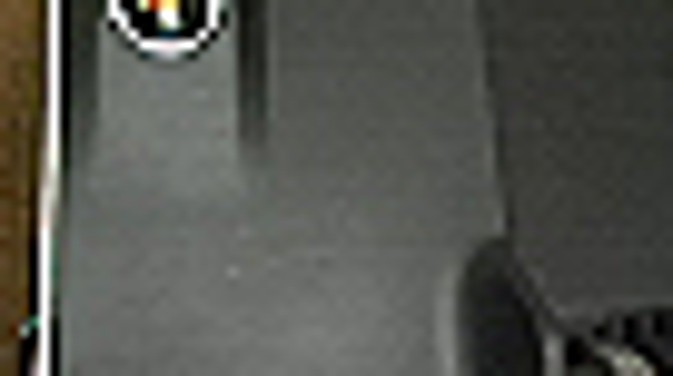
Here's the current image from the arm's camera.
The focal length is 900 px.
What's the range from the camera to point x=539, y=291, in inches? Somewhere near 19.5 in.
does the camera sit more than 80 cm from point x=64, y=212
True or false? False
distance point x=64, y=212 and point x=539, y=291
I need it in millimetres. I'd say 247 mm.
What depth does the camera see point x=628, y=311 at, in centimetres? 50.7 cm, roughly.
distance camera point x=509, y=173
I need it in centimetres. It's roughly 51.7 cm from the lens.
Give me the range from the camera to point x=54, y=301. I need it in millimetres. It's roughly 429 mm from the lens.
